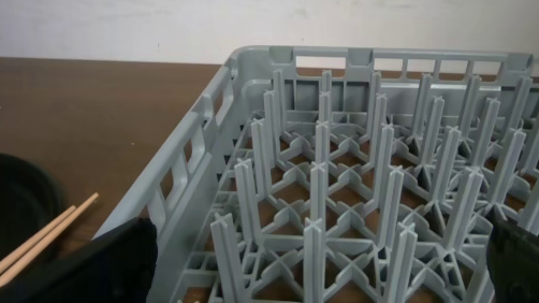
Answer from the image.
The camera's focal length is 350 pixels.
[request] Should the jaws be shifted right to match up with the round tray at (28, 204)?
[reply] No.
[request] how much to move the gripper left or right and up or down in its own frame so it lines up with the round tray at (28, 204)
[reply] 10.7 inches to the left; 5.7 inches down.
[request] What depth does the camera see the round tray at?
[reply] 12.6 inches.
